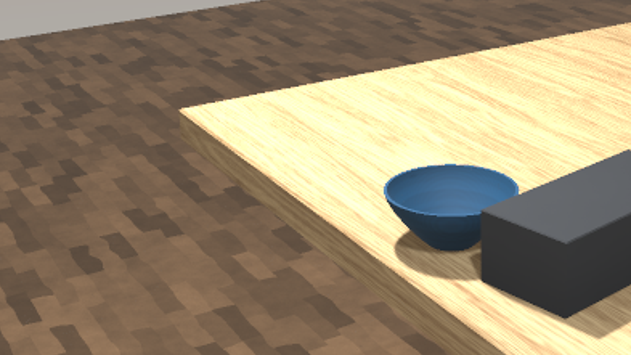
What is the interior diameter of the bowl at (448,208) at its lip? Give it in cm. 8.0cm
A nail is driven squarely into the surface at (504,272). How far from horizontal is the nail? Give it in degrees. 0°
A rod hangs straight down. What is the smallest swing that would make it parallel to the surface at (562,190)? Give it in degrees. 90°
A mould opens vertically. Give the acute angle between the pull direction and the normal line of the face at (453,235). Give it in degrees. 52°
